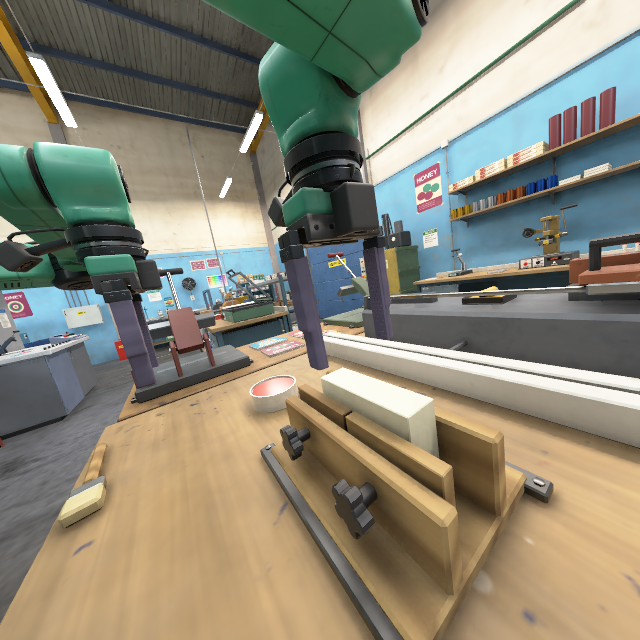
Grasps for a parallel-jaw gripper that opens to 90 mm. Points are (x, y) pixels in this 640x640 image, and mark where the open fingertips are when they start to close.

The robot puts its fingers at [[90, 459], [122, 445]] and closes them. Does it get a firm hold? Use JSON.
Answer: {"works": false, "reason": "off_balance"}

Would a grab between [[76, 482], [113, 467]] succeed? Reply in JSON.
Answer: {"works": true}

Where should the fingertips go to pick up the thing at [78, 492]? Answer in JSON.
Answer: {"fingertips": [[79, 483], [110, 469]]}

